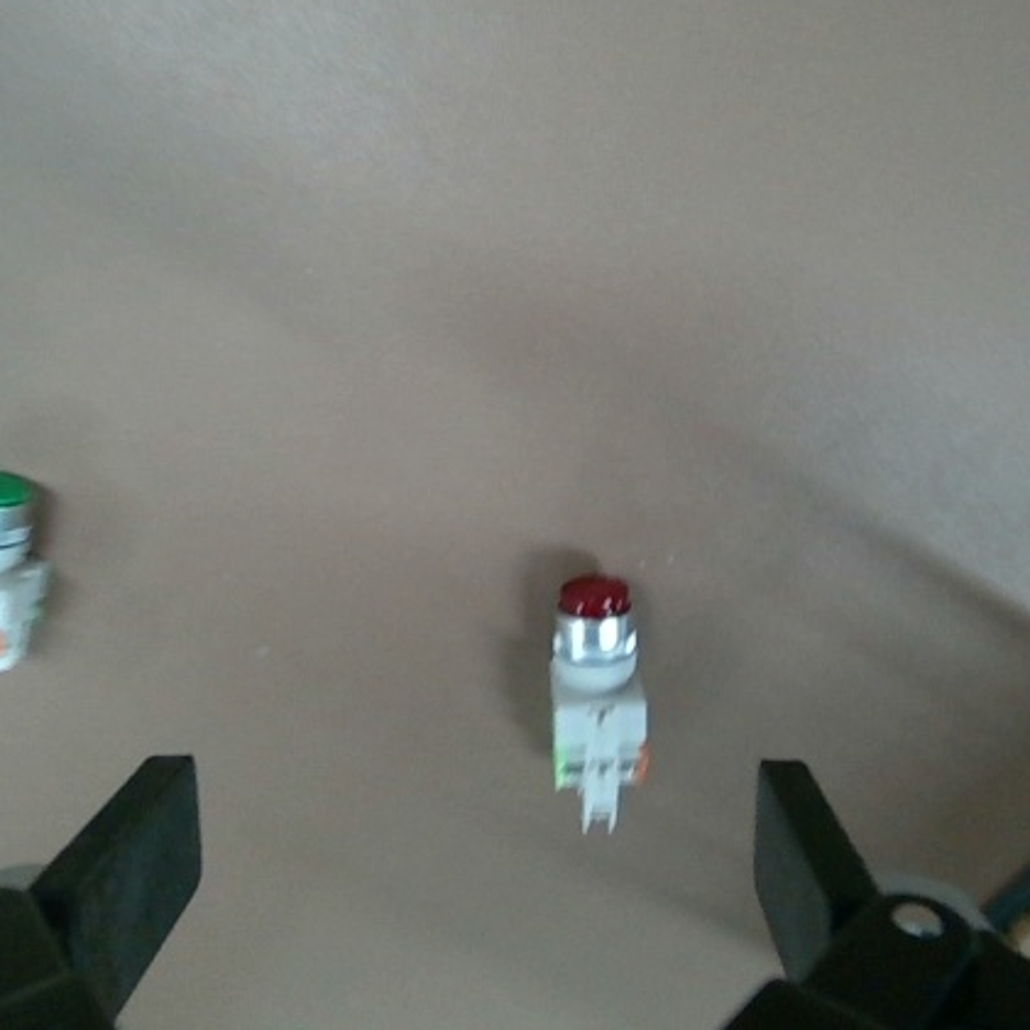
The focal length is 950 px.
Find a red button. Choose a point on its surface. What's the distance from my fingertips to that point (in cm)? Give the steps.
Where the fingertips would meet: pixel (476, 812), depth ~ 16.4 cm
Red button: pixel (595, 595), depth ~ 32.2 cm
Forward = object depth - fingertip depth = 32.2 - 16.4 = 15.8 cm
Right of the fingertips ~ 3.0 cm
Down from the fingertips ~ -1.4 cm
Straight-line distance = sqrt(forward**2 + right**2 + down**2) = sqrt(15.8**2 + 3.0**2 + (-1.4)**2) = 16.1 cm
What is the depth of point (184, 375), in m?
0.31
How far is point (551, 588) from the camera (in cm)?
33.8
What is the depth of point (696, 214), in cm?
30.3
